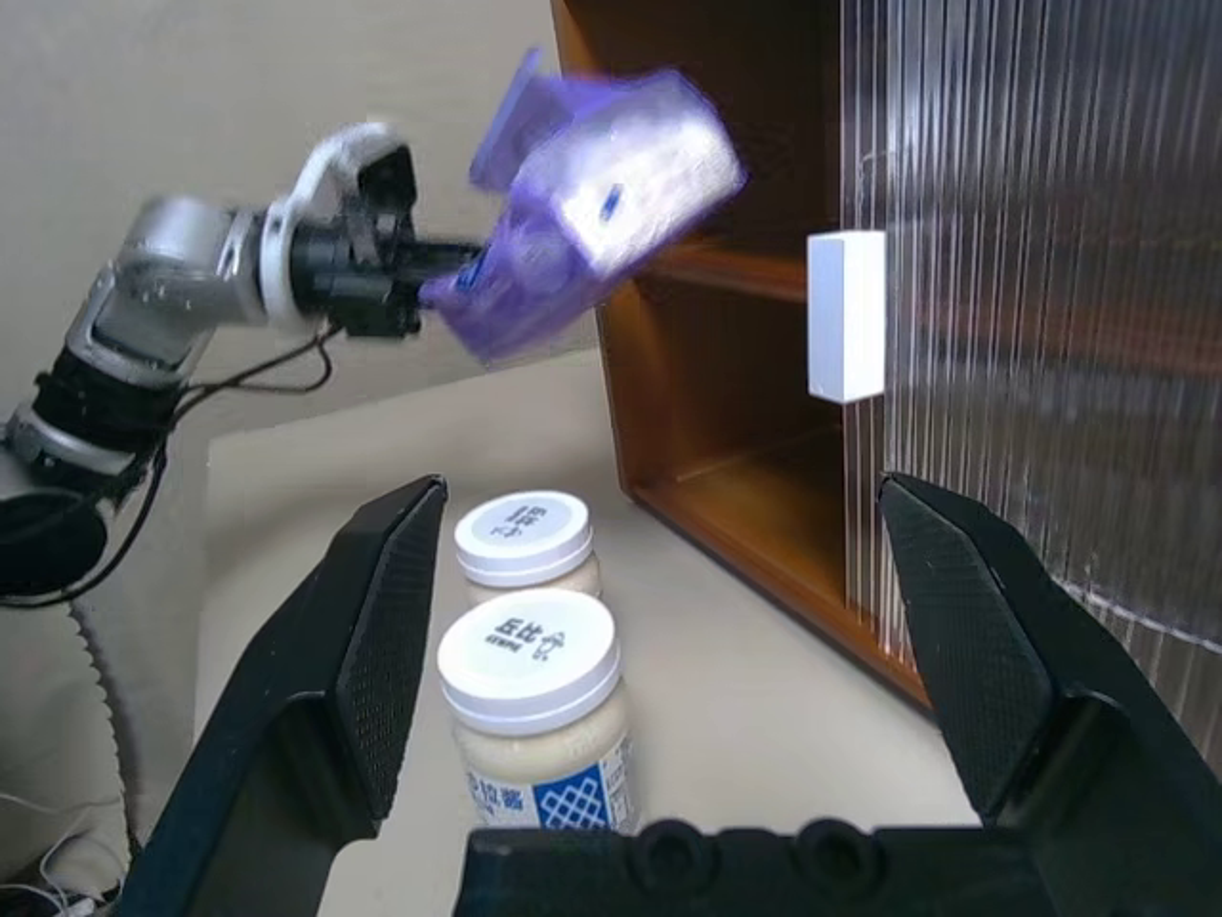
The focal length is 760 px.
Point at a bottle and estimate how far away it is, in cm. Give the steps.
Location: (531, 686)
Endpoints: (455, 729), (627, 703)
Apparent span = √((627 − 455)² + (729 − 703)²) = 174 px
Actual span ≈ 5.2 cm
Depth = focal length × actual span ÷ apparent span = 760 × 5.2 ÷ 174 = 22.7 cm
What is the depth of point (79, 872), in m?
1.063
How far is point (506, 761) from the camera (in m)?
0.217
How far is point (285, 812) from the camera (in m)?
0.066
